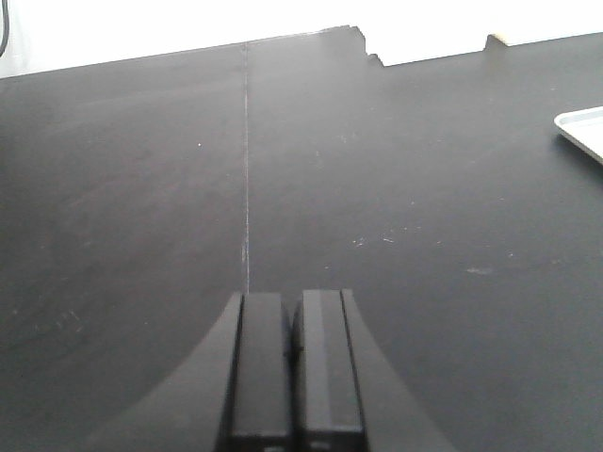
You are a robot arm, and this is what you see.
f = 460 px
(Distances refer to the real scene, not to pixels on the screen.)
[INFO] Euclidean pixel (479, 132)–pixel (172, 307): 31 cm
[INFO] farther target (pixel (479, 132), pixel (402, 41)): pixel (402, 41)
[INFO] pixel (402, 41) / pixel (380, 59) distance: 4 cm
